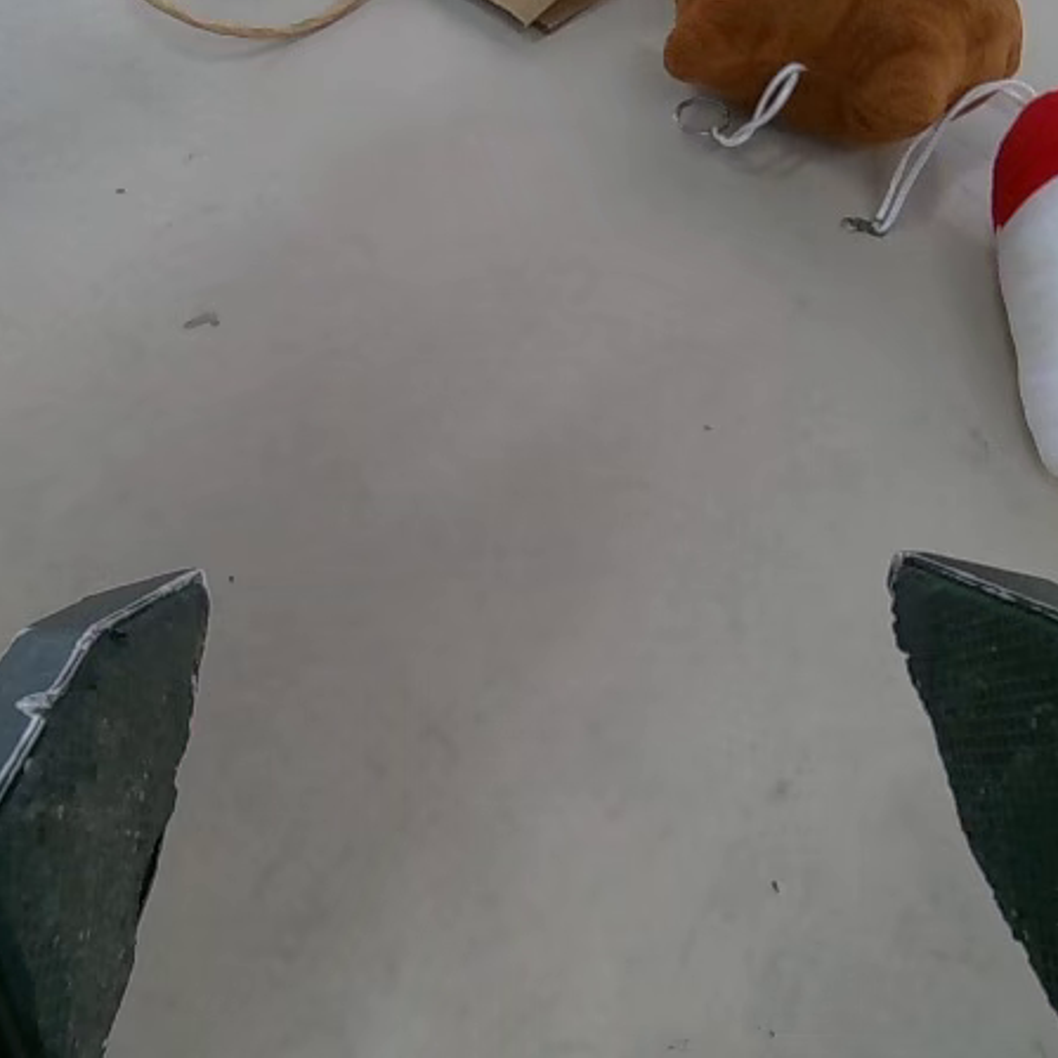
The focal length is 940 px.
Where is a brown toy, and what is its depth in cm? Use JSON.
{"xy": [896, 17], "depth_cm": 24.1}
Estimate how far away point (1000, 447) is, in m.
0.23
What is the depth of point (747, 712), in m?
0.19
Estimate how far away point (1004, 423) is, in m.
0.23
